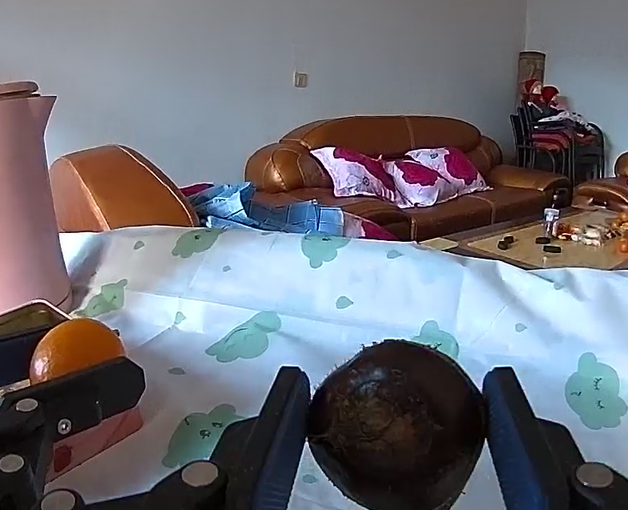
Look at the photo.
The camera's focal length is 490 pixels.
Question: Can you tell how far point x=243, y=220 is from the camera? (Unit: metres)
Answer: approximately 1.436m

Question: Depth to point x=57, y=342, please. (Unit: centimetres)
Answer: approximately 15.7cm

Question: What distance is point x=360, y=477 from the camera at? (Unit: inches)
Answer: approximately 4.1in

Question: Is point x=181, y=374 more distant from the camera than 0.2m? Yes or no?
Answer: yes

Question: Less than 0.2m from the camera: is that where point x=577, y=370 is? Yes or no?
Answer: no

